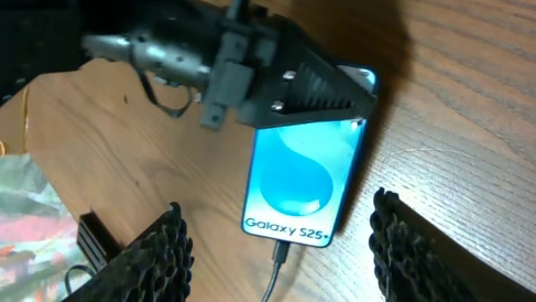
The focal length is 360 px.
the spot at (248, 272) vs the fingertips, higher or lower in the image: lower
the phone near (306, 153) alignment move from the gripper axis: right by 28 mm, down by 73 mm
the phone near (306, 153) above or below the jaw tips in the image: above
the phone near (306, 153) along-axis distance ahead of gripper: 153 mm
